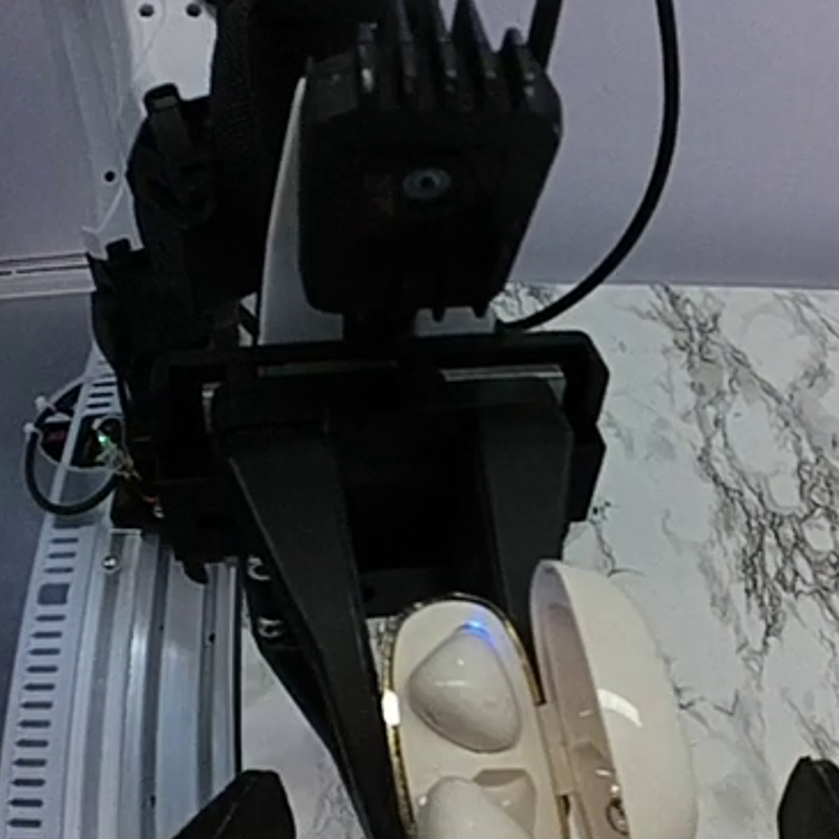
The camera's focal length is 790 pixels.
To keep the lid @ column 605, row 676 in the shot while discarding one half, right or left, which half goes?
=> left
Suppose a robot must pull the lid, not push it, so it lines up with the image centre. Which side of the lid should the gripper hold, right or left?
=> left
